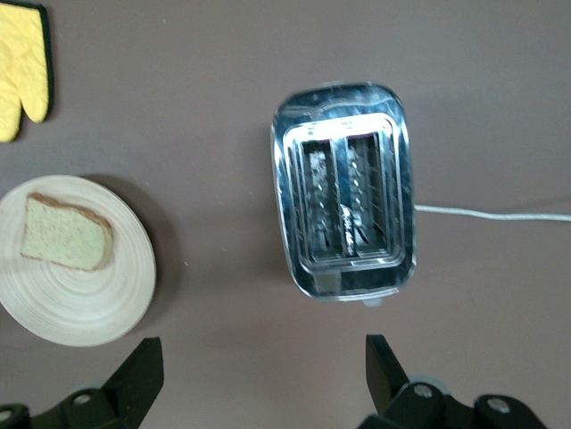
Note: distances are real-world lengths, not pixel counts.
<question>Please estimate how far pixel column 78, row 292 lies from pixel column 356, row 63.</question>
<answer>That's roughly 61.6 centimeters.</answer>
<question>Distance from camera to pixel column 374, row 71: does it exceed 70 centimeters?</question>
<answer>No</answer>
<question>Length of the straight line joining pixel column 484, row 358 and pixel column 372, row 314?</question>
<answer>I'd say 21.2 centimeters.</answer>
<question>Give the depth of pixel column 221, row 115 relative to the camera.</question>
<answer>Somewhere near 56.3 centimeters.</answer>
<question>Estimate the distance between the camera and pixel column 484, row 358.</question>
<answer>Around 59.7 centimeters.</answer>
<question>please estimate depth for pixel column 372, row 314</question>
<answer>It's about 60.0 centimeters away.</answer>
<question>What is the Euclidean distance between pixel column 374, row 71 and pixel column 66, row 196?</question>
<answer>Around 54.0 centimeters, point to point.</answer>
